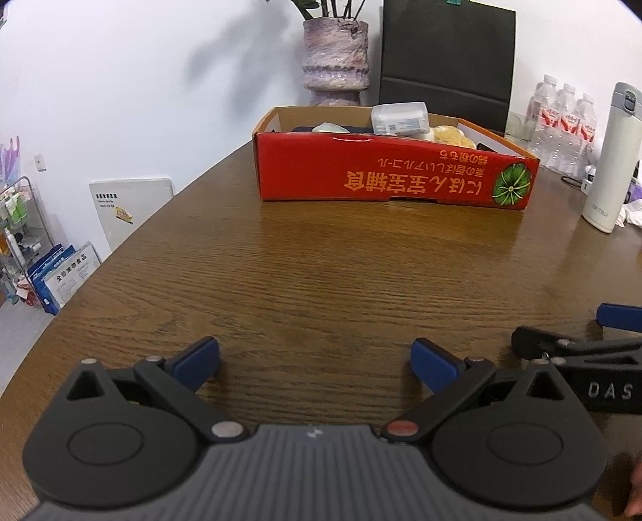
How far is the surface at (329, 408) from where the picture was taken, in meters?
about 0.129 m

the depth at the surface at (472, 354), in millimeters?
about 151 mm

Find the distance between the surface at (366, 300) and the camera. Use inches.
about 7.4 in

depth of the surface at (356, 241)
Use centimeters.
about 24.2 cm

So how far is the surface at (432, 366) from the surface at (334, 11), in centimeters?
about 55.4 cm

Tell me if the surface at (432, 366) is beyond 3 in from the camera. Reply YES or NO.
YES

